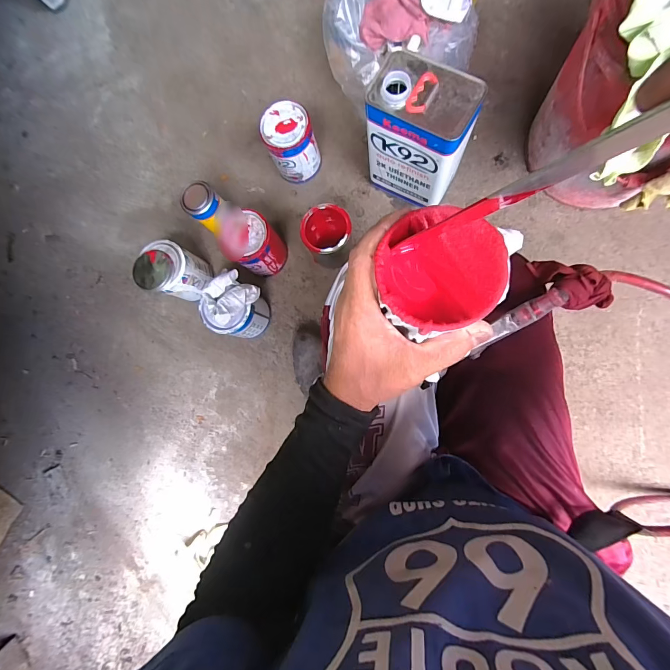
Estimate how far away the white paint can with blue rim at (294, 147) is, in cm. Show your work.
Opposite edges: (277, 101), (304, 182)
True span ≈ 18.9 cm
Span in pixels = √((304 - 277)² + (182 - 101)²) = 85 px
Focal length ≈ 340 px
Depth = focal length · true span / span in pixels = 340 · 18.9 / 85 = 75.6 cm
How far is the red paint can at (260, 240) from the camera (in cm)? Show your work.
Opposite edges: (265, 218), (250, 272)
True span ≈ 12.0 cm
Span in pixels = √((265 - 250)² + (272 - 218)²) = 56 px
Depth = focal length · true span / span in pixels = 340 · 12.0 / 56 = 72.9 cm
